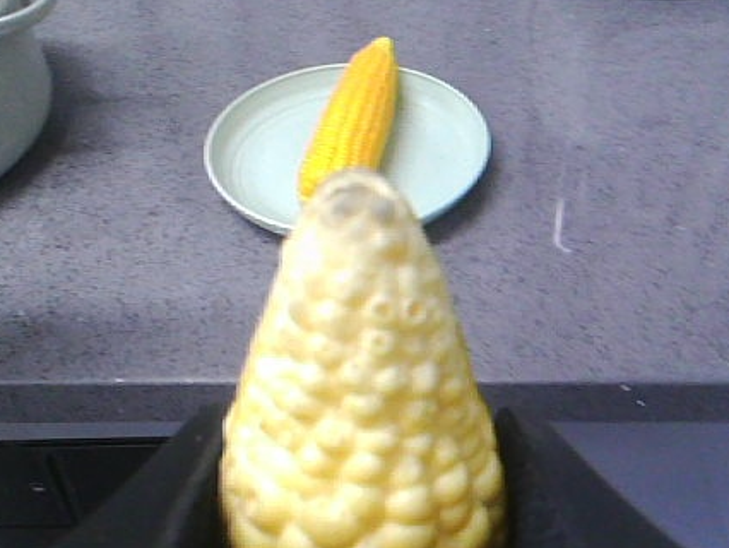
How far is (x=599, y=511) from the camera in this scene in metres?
0.09

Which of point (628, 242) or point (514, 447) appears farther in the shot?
point (628, 242)

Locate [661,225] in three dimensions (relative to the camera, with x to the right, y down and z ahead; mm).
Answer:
(193, -32, 549)

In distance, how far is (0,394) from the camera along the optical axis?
0.49 meters

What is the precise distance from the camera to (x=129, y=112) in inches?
26.11

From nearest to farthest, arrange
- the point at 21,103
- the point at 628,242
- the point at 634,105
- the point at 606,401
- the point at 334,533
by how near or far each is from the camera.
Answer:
the point at 334,533 < the point at 606,401 < the point at 628,242 < the point at 21,103 < the point at 634,105

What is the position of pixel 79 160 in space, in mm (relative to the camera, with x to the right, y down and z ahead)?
(-209, -84, 621)

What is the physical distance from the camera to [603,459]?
1.745 ft

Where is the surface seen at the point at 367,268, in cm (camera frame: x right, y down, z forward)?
(0.0, -0.1, 9.0)

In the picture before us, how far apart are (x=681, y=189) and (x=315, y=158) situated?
0.817 feet

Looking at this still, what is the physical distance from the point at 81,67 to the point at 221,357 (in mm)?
354

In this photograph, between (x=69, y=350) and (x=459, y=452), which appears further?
(x=69, y=350)

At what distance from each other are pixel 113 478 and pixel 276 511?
51.2cm

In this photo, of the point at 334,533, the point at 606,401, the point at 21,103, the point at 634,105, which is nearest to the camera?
the point at 334,533

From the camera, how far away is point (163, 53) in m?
0.72

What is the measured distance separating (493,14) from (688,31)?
0.17 meters

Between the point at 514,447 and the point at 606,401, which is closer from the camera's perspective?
the point at 514,447

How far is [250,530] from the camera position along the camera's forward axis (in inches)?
3.77

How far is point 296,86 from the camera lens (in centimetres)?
64.5

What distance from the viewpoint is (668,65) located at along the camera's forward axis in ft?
2.23

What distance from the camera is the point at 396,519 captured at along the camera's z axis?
93 millimetres

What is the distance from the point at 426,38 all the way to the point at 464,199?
0.706 ft

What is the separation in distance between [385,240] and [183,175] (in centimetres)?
53.3
